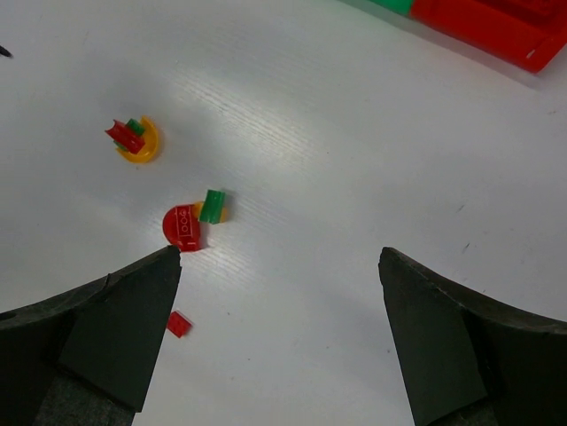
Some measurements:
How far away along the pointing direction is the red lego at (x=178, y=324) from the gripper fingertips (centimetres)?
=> 6.0 centimetres
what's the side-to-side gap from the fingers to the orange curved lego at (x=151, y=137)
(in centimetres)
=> left: 14.3 centimetres
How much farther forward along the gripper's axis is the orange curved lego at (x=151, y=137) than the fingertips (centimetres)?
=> 21.1 centimetres
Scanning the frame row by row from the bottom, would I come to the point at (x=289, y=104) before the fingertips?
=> no
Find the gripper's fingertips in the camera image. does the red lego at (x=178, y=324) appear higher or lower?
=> lower
